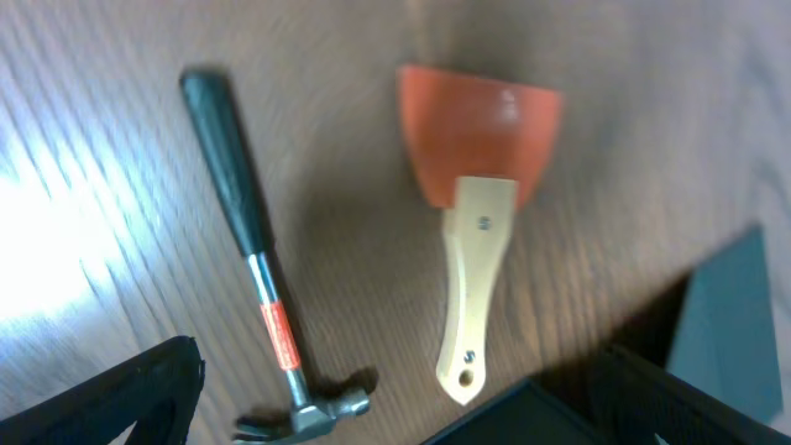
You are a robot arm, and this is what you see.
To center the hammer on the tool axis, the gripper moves 4 centimetres left and 10 centimetres down.
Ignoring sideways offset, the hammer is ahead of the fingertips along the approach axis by 7 centimetres.
